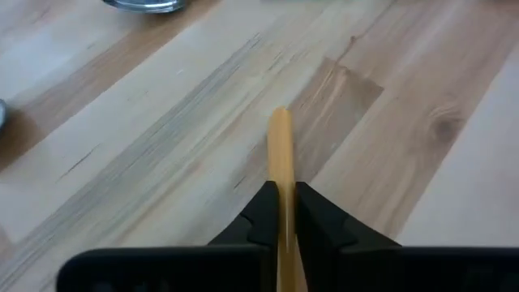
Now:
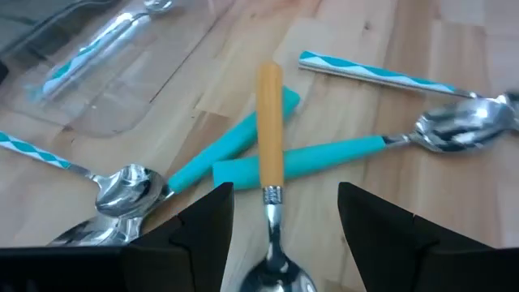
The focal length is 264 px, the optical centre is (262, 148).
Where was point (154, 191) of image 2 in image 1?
out of view
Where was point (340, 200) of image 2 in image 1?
on the gripper
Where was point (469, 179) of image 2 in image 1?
[495, 25]
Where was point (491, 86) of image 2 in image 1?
out of view
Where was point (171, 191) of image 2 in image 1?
out of view
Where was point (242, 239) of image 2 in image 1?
[268, 20]
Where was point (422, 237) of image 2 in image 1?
on the gripper
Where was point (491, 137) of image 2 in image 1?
out of view
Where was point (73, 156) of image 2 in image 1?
out of view
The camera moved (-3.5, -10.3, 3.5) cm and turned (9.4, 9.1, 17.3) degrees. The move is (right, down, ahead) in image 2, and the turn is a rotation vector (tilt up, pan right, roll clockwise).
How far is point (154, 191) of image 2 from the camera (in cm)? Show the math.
In image 1: out of view, so can't triangulate
Depth ~ 15.8 cm
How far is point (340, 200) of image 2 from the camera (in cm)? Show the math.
In image 1: it moves with the camera, so can't triangulate
Depth ~ 10.5 cm
